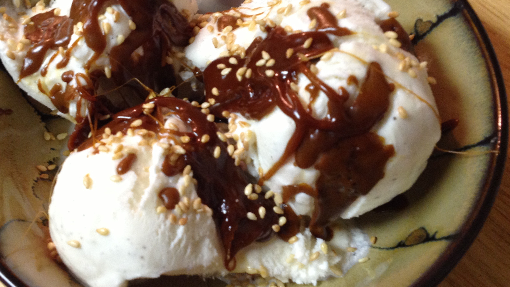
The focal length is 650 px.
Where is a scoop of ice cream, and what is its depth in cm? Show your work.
Pixel: (168, 209)
Edges: (57, 181), (364, 255)
Apparent size = sqrt((364 - 57)**2 + (255 - 181)**2) = 316 px
Real size ~ 8.1 cm
Depth = focal length * real size / apparent size = 650 * 8.1 / 316 = 16.7 cm
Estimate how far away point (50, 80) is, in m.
0.187
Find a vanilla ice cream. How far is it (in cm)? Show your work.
Pixel: (186, 156)
Edges: (9, 71), (421, 170)
Apparent size = sqrt((421 - 9)**2 + (170 - 71)**2) = 424 px
Real size ~ 11.2 cm
Depth = focal length * real size / apparent size = 650 * 11.2 / 424 = 17.2 cm
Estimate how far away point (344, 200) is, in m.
0.168
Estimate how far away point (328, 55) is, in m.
0.163
